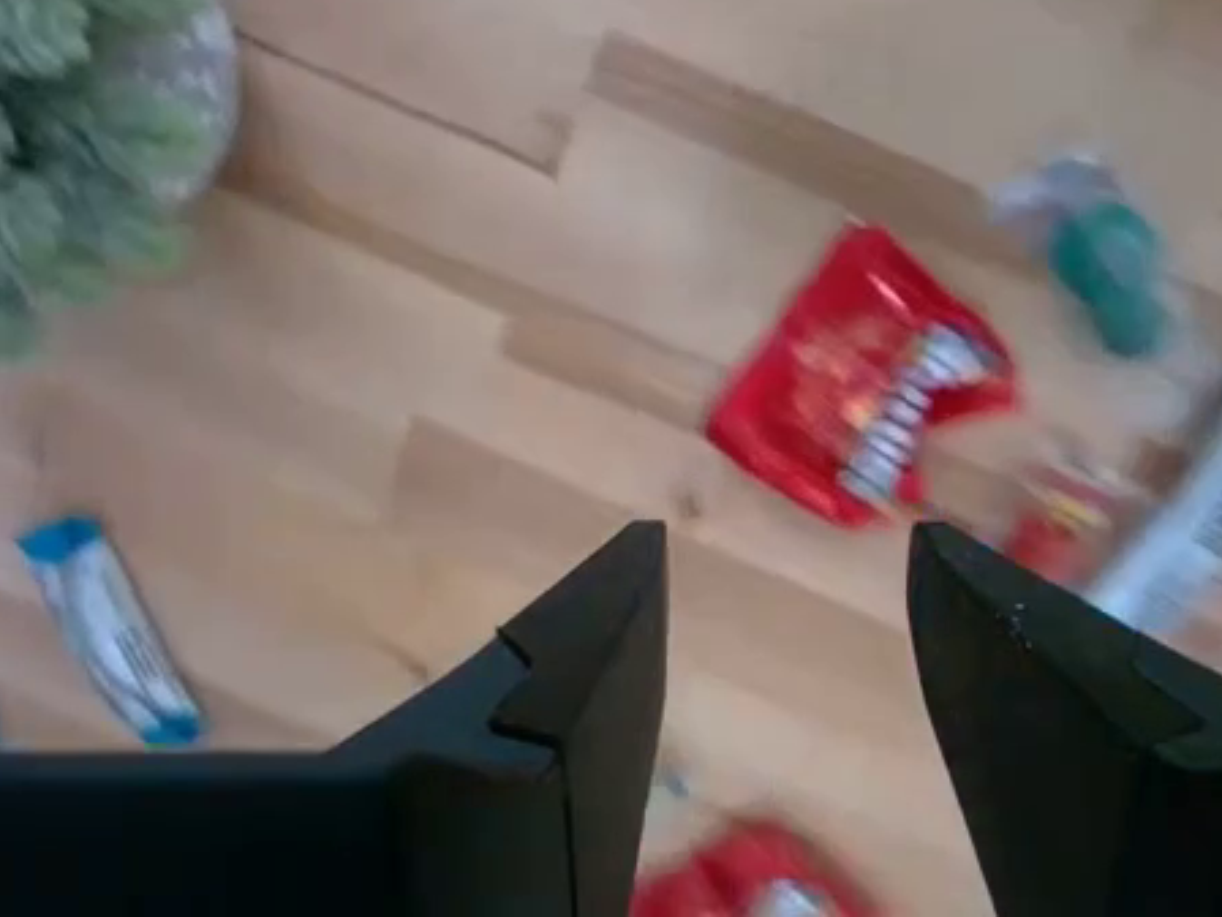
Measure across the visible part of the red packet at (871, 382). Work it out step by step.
Actual span: about 7.4 cm
Edge pixels: (777, 487), (952, 293)
Apparent span = sqrt((952 - 777)^2 + (487 - 293)^2) = 261 px
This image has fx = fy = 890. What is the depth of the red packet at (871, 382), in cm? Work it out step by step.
Depth = focal length * actual span / apparent span = 890 * 7.4 / 261 = 25.2 cm
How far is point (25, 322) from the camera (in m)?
0.204
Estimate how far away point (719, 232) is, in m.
0.252
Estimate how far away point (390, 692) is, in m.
0.316
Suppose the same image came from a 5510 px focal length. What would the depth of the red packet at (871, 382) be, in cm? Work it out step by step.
Depth = focal length * actual span / apparent span = 5510 * 7.4 / 261 = 156.2 cm
